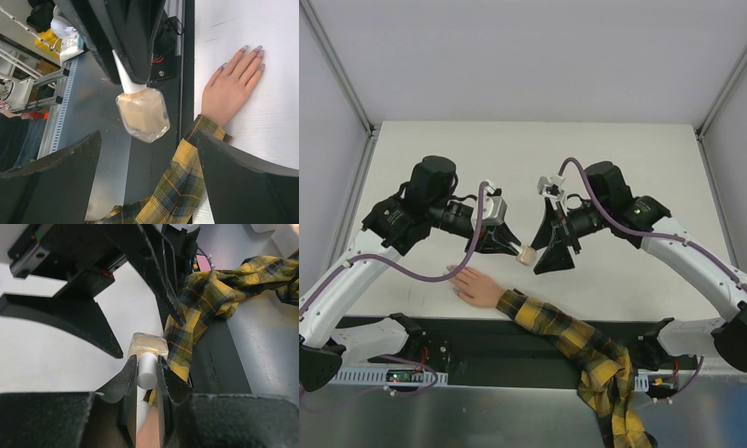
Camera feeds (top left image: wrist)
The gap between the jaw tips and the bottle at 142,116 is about 3 cm.
